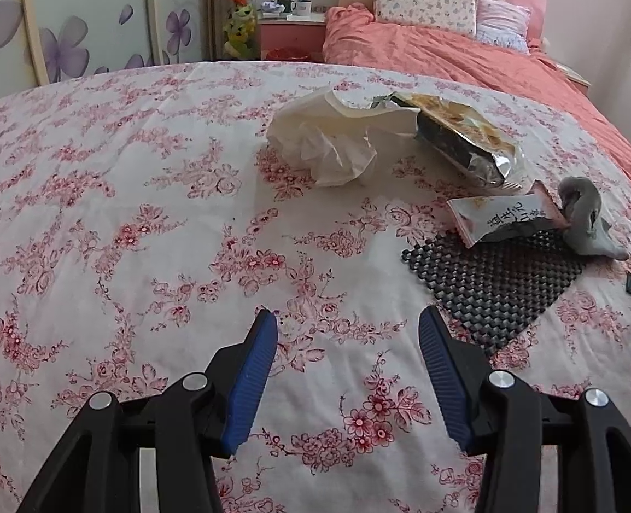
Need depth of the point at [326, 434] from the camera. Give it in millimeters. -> About 128 mm
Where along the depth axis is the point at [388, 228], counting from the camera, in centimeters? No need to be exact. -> About 20 cm
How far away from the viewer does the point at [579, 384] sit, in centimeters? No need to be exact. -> About 14 cm
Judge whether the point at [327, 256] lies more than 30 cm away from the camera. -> No
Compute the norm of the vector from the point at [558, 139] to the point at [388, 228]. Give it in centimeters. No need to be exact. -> About 30 cm
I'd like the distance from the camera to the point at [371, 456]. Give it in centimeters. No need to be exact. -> About 12 cm
